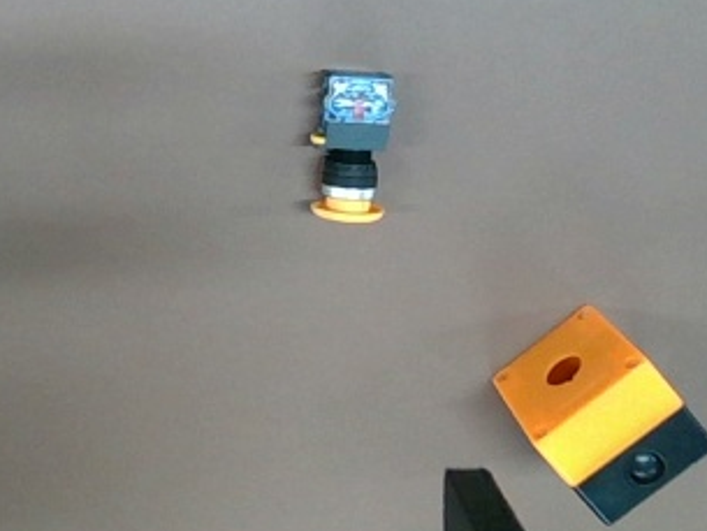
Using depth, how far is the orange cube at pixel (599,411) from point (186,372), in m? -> 0.222 m.
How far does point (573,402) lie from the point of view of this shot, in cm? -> 48.7 cm.
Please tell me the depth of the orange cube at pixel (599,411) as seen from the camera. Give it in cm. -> 47.9 cm.
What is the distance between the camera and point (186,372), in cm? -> 51.8 cm.
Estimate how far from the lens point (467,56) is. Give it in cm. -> 48.0 cm.
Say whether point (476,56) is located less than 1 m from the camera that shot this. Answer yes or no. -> Yes.
